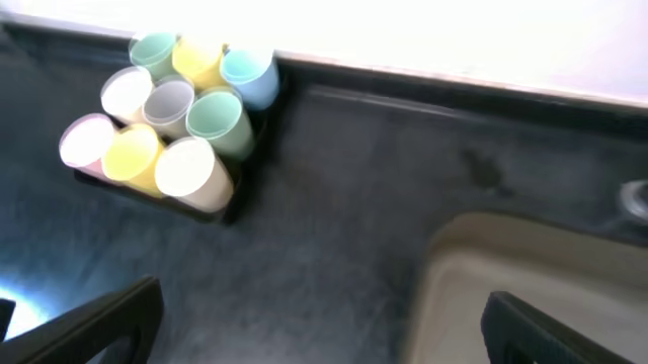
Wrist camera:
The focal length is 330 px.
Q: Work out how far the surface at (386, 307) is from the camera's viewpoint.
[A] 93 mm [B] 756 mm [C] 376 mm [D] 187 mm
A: [C]
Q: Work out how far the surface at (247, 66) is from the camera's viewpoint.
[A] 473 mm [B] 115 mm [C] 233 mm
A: [A]
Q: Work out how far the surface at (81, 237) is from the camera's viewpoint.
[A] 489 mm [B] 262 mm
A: [A]
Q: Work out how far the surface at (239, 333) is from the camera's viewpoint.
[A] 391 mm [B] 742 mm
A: [A]
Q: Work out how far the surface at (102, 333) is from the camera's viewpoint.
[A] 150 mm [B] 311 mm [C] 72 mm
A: [C]
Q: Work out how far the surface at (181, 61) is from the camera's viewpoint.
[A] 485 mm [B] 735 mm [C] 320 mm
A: [A]
